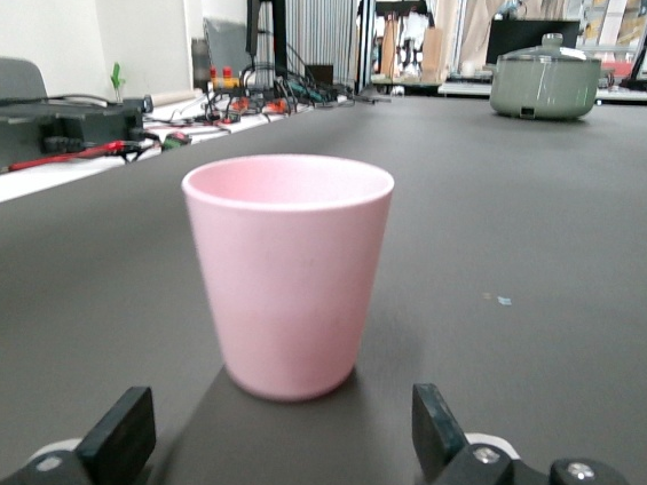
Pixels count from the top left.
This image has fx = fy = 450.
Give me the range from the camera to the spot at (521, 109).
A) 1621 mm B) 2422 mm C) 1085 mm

C

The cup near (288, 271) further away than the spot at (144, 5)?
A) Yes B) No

B

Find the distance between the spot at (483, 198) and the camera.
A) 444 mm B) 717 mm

A

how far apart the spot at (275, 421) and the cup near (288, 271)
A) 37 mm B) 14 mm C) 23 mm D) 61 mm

D

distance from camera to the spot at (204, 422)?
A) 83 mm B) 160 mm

B

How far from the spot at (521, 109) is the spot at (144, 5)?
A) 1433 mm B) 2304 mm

B

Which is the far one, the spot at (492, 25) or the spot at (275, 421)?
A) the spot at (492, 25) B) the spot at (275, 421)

A

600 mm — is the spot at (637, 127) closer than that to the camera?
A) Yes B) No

B

